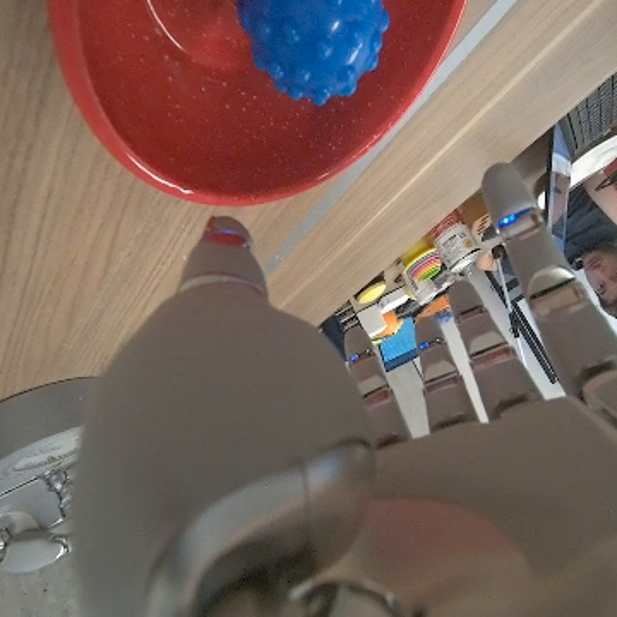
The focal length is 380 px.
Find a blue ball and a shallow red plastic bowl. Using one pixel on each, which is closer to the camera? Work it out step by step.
Blue ball: at (314, 36), depth ≈ 14.7 cm
Shallow red plastic bowl: at (227, 144), depth ≈ 20.0 cm
Compare the depths: 14.7 < 20.0
Answer: blue ball
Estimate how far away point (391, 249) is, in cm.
56.9
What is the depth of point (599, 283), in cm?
135.4
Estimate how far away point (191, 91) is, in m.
0.187
